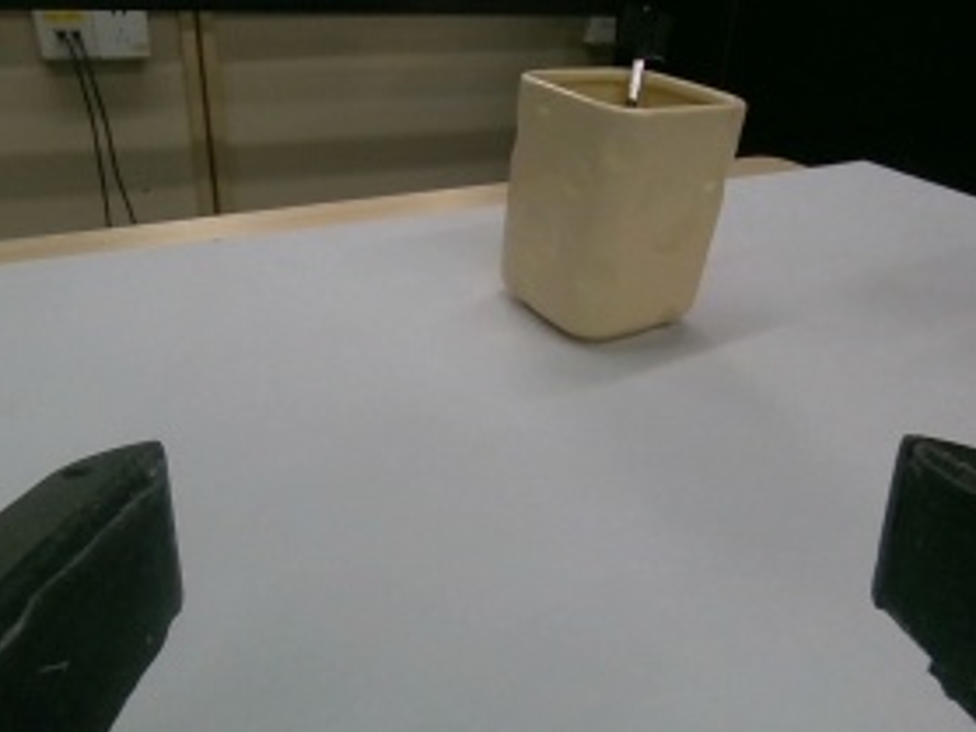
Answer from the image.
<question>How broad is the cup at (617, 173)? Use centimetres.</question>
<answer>approx. 9.7 centimeters</answer>
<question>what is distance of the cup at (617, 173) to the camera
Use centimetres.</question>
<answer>approx. 31.3 centimeters</answer>
